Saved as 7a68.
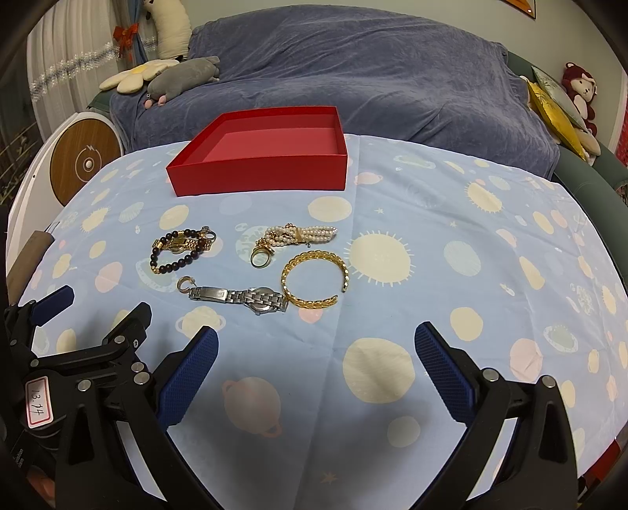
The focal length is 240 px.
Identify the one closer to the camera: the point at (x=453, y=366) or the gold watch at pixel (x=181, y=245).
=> the point at (x=453, y=366)
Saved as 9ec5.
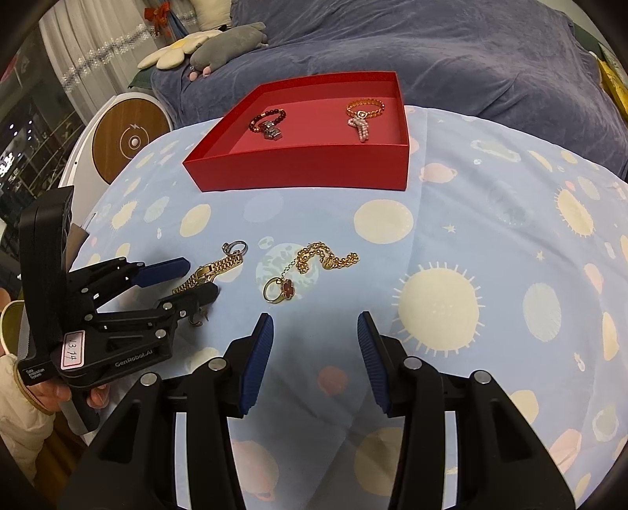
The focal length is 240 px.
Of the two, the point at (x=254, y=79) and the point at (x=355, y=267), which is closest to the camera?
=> the point at (x=355, y=267)
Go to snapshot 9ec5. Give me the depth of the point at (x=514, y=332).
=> around 0.120 metres
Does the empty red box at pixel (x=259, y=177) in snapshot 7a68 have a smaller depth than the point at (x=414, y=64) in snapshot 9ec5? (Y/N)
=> Y
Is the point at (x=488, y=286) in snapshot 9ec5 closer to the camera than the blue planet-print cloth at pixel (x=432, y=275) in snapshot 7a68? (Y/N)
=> Y
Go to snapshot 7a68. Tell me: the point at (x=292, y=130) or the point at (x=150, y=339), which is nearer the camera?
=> the point at (x=150, y=339)
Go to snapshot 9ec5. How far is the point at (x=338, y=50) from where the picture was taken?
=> around 0.608 metres
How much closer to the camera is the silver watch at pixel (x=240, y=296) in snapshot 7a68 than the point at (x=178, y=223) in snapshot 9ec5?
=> 0.057 metres
